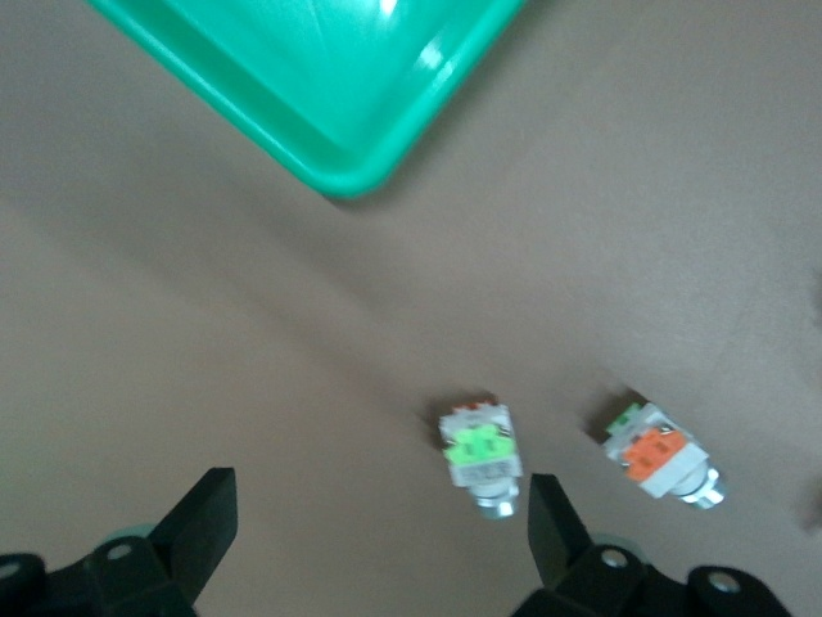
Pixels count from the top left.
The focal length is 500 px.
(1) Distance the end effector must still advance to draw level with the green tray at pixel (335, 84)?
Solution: ~3.6in
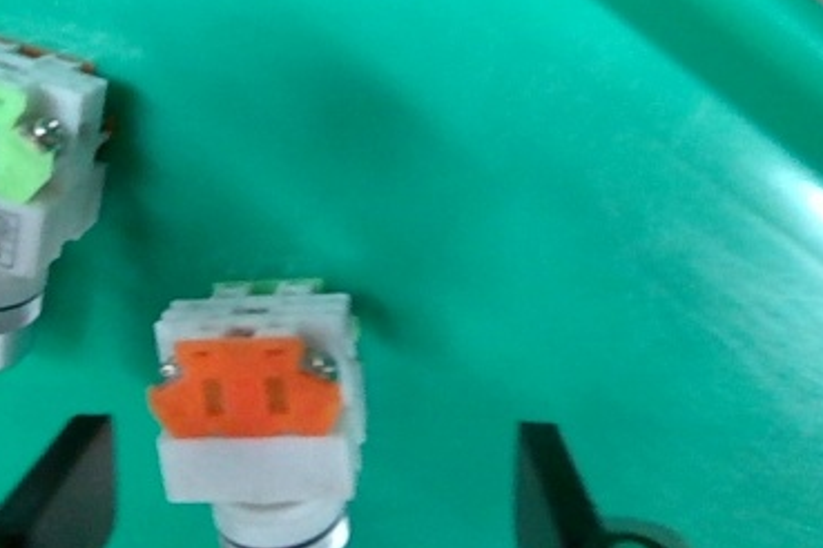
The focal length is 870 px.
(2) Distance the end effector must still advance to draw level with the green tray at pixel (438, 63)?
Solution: ~0.4in
